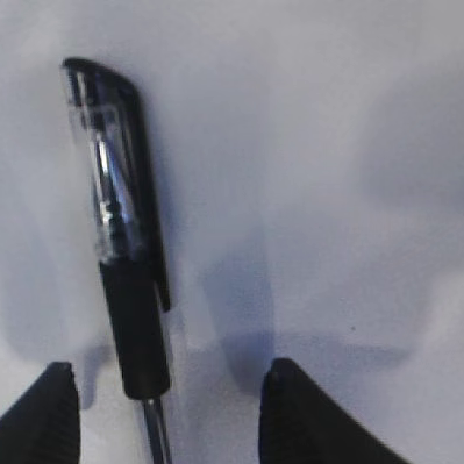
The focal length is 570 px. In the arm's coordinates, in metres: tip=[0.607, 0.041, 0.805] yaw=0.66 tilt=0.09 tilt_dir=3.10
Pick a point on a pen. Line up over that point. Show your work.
Pen: at (129, 292)
Where the gripper would land: (166, 377)
Offset right in the image ≈ -0.007 m
Offset up in the image ≈ 0.019 m
Image right, in the arm's axes = (cos(yaw), sin(yaw)) = (cos(0.66), sin(0.66)) = (0.790, 0.613)
Image up, in the arm's axes = (-sin(yaw), cos(yaw)) = (-0.613, 0.790)
Move = offset right × image right + offset up × image up = -0.007 × (0.790, 0.613) + 0.019 × (-0.613, 0.790) = (-0.017, 0.011) m
Goal = tip + move = (0.607, 0.041) + (-0.017, 0.011) = (0.590, 0.052) m
Distance to move = √((-0.017)² + 0.011²) = 0.02025 m
Already lined up (within 0.02 m)? 0.02025 ≥ 0.02, so no
